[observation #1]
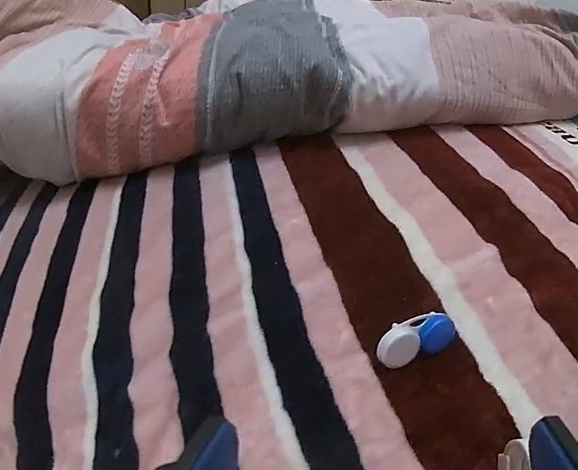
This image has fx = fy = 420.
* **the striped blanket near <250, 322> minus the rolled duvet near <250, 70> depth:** -175 mm
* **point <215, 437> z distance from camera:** 100 mm
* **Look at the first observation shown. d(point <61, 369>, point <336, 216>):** 289 mm
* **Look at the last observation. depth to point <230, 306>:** 324 mm
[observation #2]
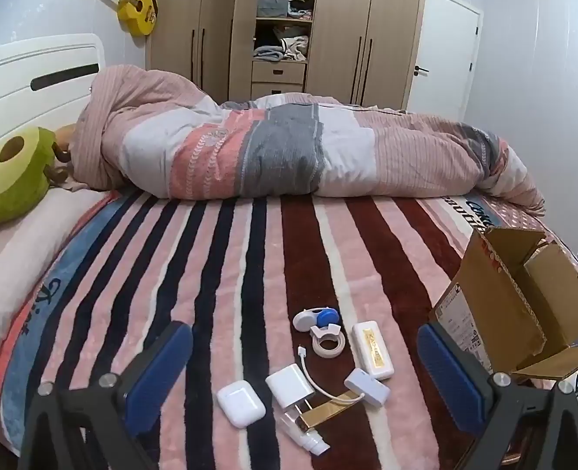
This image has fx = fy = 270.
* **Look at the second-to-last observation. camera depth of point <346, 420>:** 244 mm
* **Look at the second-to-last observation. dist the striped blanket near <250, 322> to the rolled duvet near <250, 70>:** 319 mm
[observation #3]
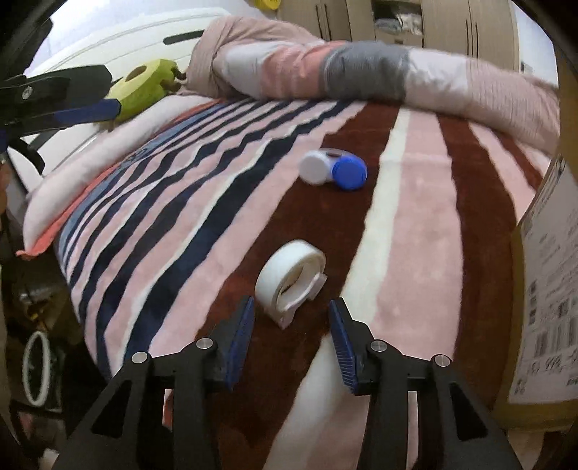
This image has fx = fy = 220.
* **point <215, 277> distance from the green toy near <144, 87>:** 702 mm
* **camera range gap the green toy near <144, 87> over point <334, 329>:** 339 mm
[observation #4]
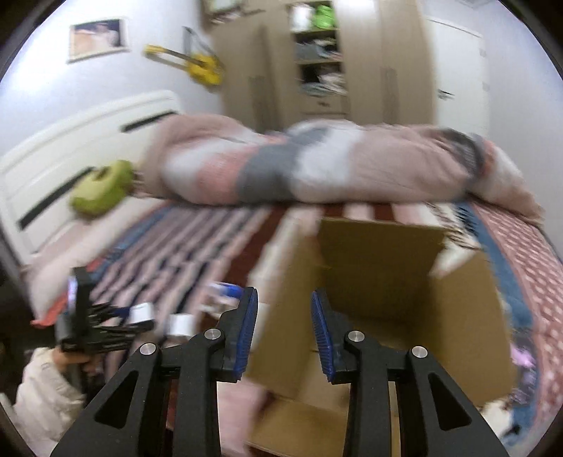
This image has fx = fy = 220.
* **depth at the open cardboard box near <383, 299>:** 243 mm
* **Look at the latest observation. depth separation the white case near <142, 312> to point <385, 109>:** 1242 mm
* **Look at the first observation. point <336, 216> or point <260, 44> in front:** Point <336, 216>
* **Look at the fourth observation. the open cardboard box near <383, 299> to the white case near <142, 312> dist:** 372 mm
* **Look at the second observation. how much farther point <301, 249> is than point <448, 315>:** 179 mm
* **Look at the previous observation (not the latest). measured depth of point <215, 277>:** 156 mm
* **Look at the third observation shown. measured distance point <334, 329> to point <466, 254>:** 112 mm
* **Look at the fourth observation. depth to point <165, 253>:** 519 mm
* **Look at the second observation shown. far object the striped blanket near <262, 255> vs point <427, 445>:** The striped blanket near <262, 255>
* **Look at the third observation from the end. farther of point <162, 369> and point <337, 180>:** Point <337, 180>
